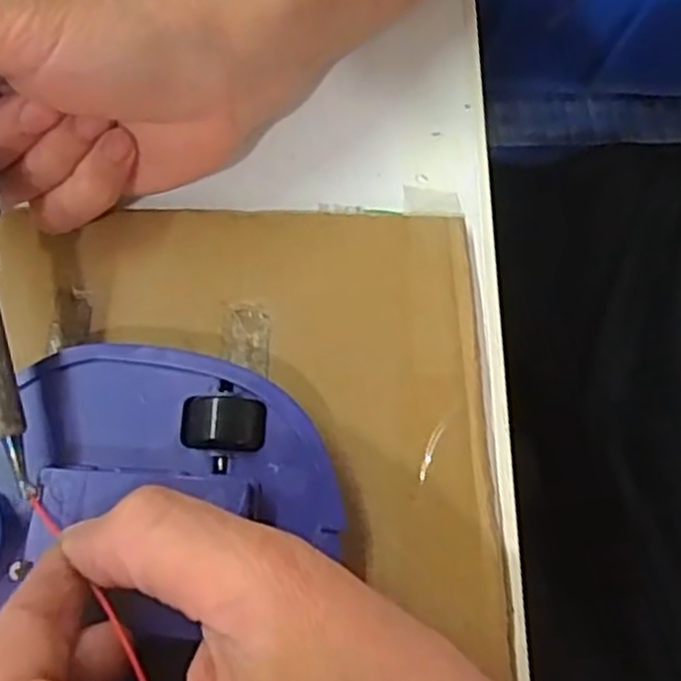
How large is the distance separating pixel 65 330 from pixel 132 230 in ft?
0.12

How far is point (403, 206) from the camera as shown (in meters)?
0.26

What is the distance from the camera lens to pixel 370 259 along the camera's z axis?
241mm

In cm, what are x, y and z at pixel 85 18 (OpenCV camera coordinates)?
(-6.7, -8.4, 17.8)

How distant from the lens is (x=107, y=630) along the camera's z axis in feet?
0.55

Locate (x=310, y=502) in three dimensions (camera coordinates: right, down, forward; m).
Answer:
(-0.009, 0.040, 0.204)

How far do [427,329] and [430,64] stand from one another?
0.11 metres

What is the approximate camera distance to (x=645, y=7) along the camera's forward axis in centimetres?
60.2

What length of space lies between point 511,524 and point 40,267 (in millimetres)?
163

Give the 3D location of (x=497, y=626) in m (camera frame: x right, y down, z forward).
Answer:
(0.040, 0.073, 0.220)

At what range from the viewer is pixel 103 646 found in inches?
6.58

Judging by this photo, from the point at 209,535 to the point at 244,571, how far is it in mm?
11

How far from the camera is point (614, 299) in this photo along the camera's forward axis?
0.42 m

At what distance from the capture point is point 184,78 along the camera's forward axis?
7.76 inches

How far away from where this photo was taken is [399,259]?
242 millimetres

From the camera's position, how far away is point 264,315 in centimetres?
23.4

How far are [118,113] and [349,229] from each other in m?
0.08
